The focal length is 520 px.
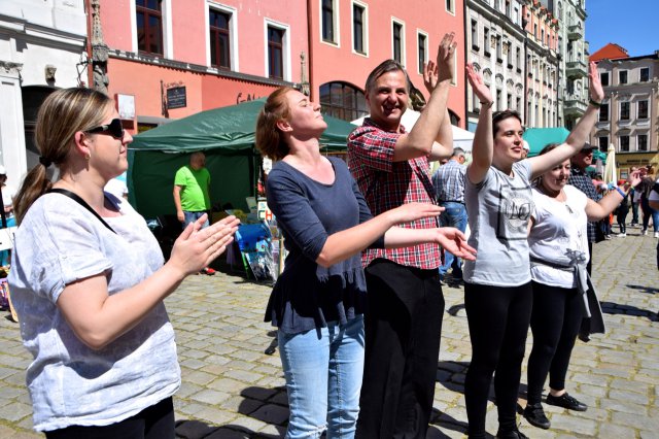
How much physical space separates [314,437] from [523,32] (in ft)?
140

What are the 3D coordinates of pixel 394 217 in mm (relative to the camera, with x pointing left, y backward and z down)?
(-227, -1823, -5)

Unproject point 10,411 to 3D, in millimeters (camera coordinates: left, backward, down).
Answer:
(2174, -3576, 1310)

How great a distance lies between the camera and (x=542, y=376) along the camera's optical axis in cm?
340

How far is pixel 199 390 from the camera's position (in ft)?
13.0

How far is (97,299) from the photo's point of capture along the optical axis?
1.37 meters

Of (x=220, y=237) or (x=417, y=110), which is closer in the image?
(x=220, y=237)

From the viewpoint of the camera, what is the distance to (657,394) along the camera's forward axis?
3844 mm

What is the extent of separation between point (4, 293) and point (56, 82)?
6.89 metres

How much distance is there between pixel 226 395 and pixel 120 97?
11.0 metres

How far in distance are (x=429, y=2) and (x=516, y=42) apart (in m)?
14.6

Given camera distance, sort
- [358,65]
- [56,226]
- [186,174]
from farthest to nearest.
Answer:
[358,65]
[186,174]
[56,226]

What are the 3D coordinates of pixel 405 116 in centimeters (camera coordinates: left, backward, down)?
(-114, -787, -154)

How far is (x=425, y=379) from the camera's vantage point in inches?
102

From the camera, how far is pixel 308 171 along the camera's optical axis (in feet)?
6.88

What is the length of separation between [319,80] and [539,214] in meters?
16.8

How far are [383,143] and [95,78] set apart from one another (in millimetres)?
12229

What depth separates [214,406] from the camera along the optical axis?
12.0 feet

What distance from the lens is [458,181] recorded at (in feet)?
25.4

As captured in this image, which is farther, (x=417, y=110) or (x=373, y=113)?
(x=417, y=110)

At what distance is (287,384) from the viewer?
2111 mm

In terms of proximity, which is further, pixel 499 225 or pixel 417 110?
pixel 417 110

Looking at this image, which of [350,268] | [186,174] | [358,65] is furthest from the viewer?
[358,65]
